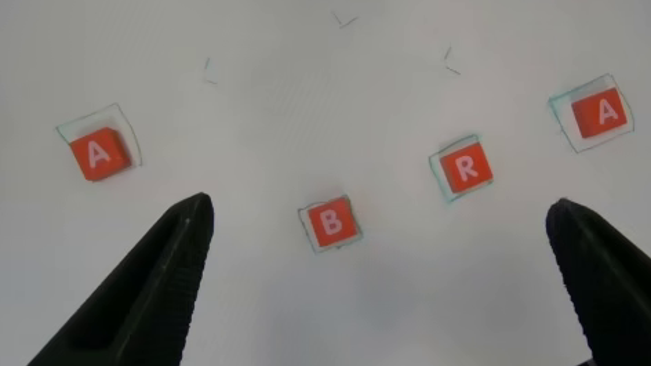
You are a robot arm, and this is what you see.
If something is placed just left of the block located at x=104, y=159 in the picture, is it on the side of the block located at x=104, y=159 that faces the square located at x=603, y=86?
[a] yes [b] no
b
Which of the square or the block located at x=104, y=159 would come nearer the other if slid rightward in the camera's view?
[a] the square [b] the block
b
If you slide a card upward over the picture from the bottom, which of the square or the block located at x=104, y=159 disappears sooner?
[a] the block [b] the square
a
Which is nearer to bumping into the bottom border of the picture: the block located at x=104, y=159 or the square?
[a] the square [b] the block
b
